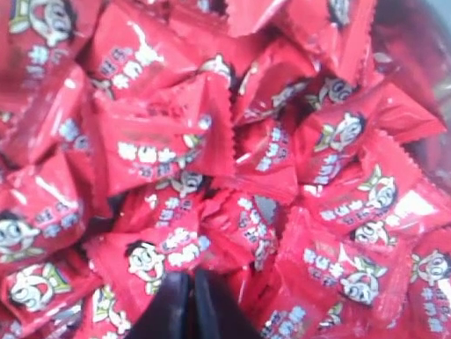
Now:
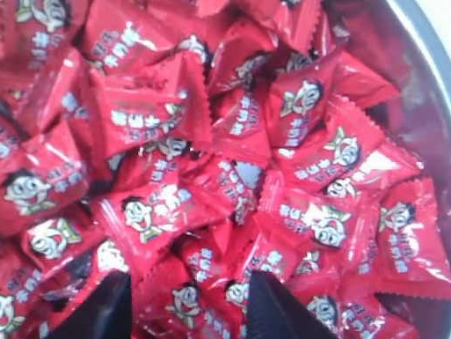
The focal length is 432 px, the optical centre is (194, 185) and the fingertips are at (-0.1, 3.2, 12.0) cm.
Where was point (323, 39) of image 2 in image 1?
[365, 65]
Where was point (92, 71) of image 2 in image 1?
[98, 95]
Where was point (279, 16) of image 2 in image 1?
[325, 39]
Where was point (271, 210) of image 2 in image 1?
[294, 256]
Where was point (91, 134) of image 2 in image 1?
[93, 168]
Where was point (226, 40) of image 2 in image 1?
[261, 64]
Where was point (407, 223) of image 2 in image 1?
[444, 275]
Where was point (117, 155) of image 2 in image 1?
[122, 192]
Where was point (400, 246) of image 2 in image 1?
[436, 303]
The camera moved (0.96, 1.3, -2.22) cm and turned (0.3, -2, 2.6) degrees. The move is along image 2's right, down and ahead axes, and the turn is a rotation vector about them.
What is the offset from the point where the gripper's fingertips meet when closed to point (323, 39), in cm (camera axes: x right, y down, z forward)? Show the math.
In image 1: (365, 65)
Lens distortion: small
Corrected for the turn = (365, 65) rotated by (-0.3, 2, -2.6) degrees = (377, 58)
Parallax in x = 377 - 323 = 54 px
Pixels from centre = 377 - 194 = 183 px
Depth = (focal length * move right - pixels from centre * move ahead) / parallax = (432 * 0.96 - 183 * (-2.22)) / 54 = (414.72 - (-406.26)) / 54 = 820.98 / 54 = 15.2 cm
Right of the camera = (x - centre x) * depth / focal length = (323 - 194) * 15.2 / 432 = 4.5 cm
Down from the camera = (y - centre y) * depth / focal length = (39 - 185) * 15.2 / 432 = -5.1 cm
Offset = (right, down, depth) - fingertips = (4.5, -5.1, 15.2) - (-0.1, 3.2, 12.0) = (4.6, -8.3, 3.2) cm
Between the fingers? no
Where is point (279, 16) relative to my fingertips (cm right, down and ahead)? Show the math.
In image 1: (325, 39)
Lens distortion: small
Corrected for the turn = (325, 39) rotated by (-0.3, 2, -2.6) degrees = (335, 34)
Parallax in x = 335 - 279 = 56 px
Pixels from centre = 335 - 194 = 141 px
Depth = (focal length * move right - pixels from centre * move ahead) / parallax = (432 * 0.96 - 141 * (-2.22)) / 56 = (414.72 - (-313.02)) / 56 = 727.74 / 56 = 13.0 cm
Right of the camera = (x - centre x) * depth / focal length = (279 - 194) * 13.0 / 432 = 2.6 cm
Down from the camera = (y - centre y) * depth / focal length = (16 - 185) * 13.0 / 432 = -5.1 cm
Offset = (right, down, depth) - fingertips = (2.6, -5.1, 13.0) - (-0.1, 3.2, 12.0) = (2.7, -8.3, 1.0) cm
Between the fingers? no
